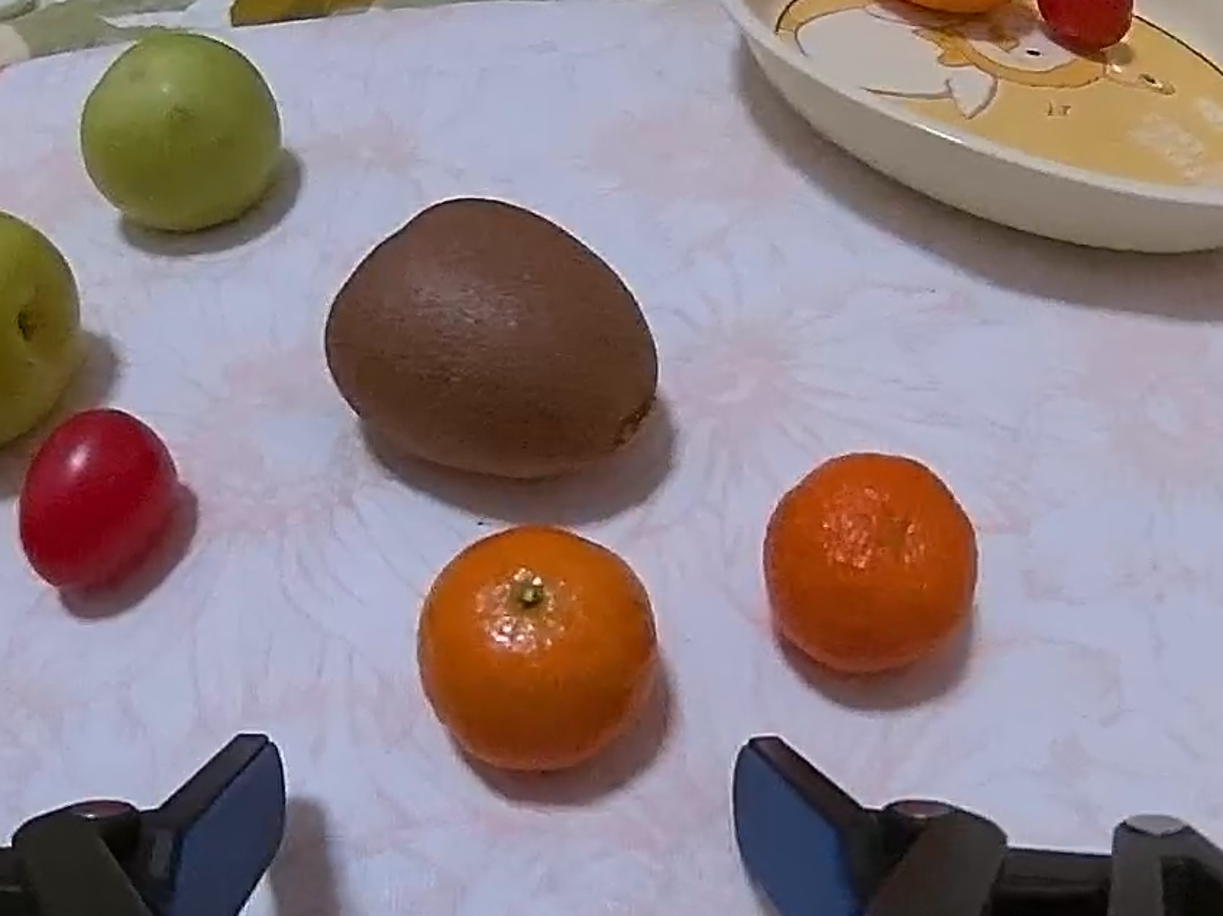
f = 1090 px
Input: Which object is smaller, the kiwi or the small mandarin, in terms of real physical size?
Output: The small mandarin
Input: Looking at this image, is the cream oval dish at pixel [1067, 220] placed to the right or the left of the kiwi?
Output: Right
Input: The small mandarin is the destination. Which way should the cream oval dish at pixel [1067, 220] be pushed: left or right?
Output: Left
